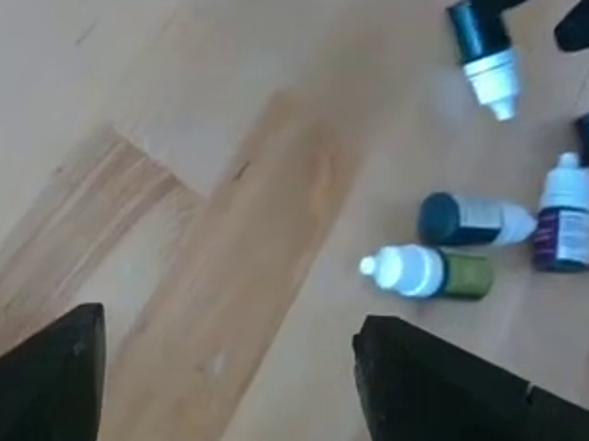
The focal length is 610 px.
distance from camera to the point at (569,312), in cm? Around 27.6cm.
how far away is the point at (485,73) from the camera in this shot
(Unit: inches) 9.8in or so.
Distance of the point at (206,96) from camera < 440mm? yes
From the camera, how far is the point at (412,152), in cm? The camera is 23.8cm from the point at (412,152).
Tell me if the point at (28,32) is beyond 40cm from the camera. no
